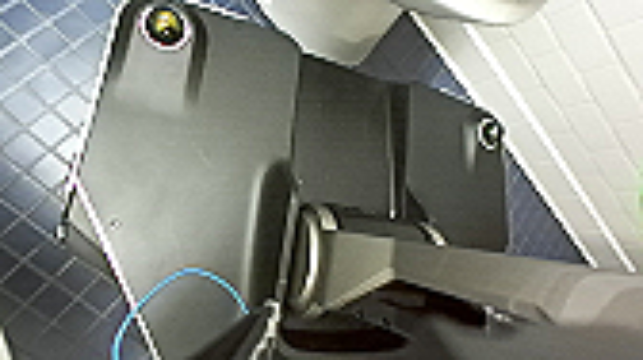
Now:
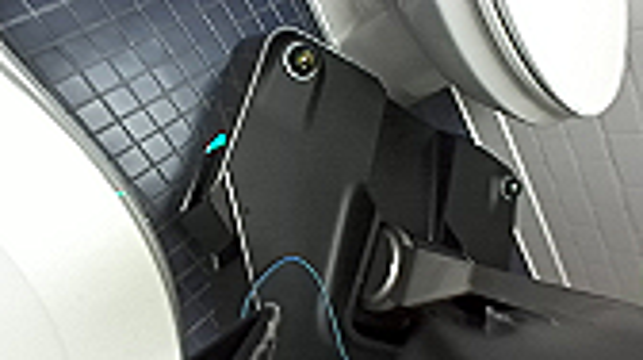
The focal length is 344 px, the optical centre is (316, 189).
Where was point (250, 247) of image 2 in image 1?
[124, 269]
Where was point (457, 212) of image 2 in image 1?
[422, 175]
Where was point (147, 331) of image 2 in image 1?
out of view
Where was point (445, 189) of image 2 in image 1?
[403, 150]
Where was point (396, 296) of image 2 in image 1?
[319, 297]
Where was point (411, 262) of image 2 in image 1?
[331, 251]
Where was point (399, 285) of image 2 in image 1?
[321, 282]
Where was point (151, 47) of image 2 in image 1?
[40, 58]
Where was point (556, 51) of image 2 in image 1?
out of view
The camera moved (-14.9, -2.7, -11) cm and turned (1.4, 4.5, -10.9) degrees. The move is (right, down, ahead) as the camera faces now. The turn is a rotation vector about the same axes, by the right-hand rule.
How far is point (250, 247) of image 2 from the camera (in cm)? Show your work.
Match in image 1: (124, 269)
Lens distortion: small
With the camera's turn undone = (124, 269) rotated by (-1.4, -4.5, 10.9) degrees = (72, 240)
Disparity in x = 72 − 250 = -178 px
Pixels from centre = 72 − 316 = -244 px
Depth = (focal length × move right − pixels from centre × move ahead) / disparity = (344 × (-14.9) − (-244) × (-11)) / (-178) = (-5125.6 − 2684) / (-178) = -7809.6 / (-178) = 43.9 cm
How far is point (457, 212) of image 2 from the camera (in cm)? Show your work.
Match in image 1: (422, 175)
Lens distortion: small
With the camera's turn undone = (422, 175) rotated by (-1.4, -4.5, 10.9) degrees = (393, 201)
Disparity in x = 393 − 457 = -64 px
Pixels from centre = 393 − 316 = 77 px
Depth = (focal length × move right − pixels from centre × move ahead) / disparity = (344 × (-14.9) − 77 × (-11)) / (-64) = (-5125.6 − (-847)) / (-64) = -4278.6 / (-64) = 66.9 cm
